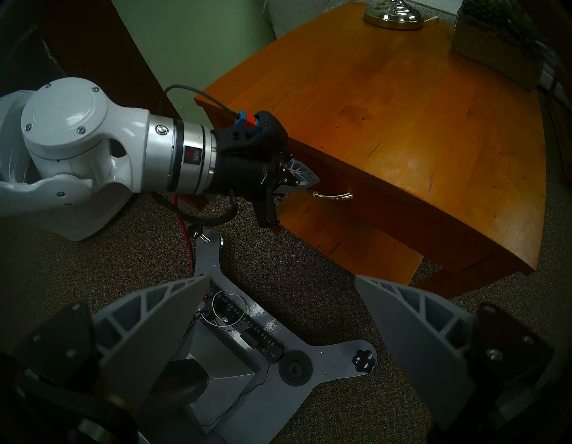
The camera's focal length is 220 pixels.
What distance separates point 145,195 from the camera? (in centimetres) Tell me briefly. The distance from the camera to point 145,195 is 113.5 centimetres.
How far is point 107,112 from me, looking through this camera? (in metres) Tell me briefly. Looking through the camera, point 107,112 is about 0.150 metres away.
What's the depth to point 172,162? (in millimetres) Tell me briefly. Measured from the camera, point 172,162 is 189 millimetres away.
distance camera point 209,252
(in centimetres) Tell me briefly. In camera coordinates, point 209,252 has a depth of 82.1 centimetres.
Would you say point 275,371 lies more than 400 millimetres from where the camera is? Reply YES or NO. YES
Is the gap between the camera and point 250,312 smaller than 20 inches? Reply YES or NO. NO
